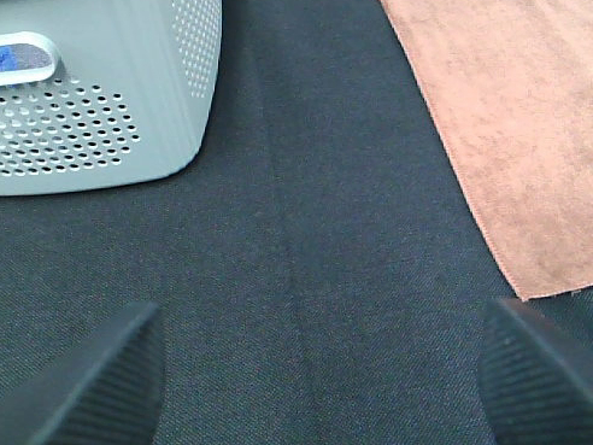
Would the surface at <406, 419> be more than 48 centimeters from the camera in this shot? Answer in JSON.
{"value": false}
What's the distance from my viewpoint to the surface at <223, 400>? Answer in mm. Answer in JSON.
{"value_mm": 365}
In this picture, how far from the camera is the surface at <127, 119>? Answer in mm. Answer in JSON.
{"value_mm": 415}
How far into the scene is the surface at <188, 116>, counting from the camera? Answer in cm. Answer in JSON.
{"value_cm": 44.6}
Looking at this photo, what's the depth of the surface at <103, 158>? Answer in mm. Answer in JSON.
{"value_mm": 442}
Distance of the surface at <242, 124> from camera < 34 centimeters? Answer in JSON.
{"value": false}
